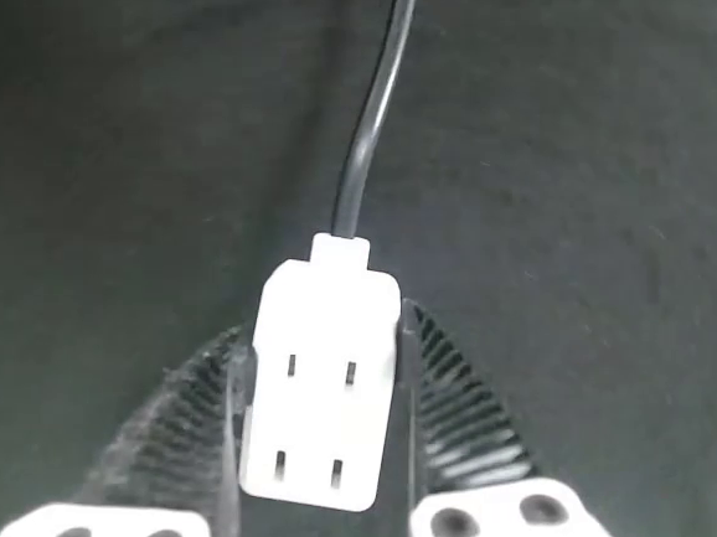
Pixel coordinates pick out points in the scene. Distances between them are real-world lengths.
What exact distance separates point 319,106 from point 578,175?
83mm

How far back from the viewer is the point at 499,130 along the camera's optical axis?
0.526ft

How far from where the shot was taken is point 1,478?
0.446ft

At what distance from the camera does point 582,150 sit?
170 millimetres

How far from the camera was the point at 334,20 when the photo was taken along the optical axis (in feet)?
0.461

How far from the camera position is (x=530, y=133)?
0.537ft

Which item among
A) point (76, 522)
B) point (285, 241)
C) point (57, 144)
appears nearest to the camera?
point (76, 522)

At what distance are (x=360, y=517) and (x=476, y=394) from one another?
0.086 m

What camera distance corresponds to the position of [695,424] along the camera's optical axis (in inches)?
8.19

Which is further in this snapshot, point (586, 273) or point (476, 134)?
point (586, 273)

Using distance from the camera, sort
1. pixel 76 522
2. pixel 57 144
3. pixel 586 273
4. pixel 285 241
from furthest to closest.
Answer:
pixel 586 273 > pixel 285 241 > pixel 57 144 > pixel 76 522

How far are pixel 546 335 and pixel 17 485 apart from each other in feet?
0.496

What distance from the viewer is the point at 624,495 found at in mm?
203

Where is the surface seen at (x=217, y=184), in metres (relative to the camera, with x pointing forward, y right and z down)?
(0.139, -0.035, -0.021)

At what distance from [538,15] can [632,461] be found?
153 mm

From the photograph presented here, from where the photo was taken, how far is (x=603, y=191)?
0.576ft

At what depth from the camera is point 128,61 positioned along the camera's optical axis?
0.420 feet

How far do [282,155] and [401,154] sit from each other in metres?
0.033

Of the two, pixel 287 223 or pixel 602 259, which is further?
pixel 602 259

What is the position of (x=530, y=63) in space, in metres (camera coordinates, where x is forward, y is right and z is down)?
(0.159, 0.049, -0.058)

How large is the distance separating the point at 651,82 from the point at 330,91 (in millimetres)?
103

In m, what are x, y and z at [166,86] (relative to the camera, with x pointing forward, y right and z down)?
(0.132, -0.045, -0.043)
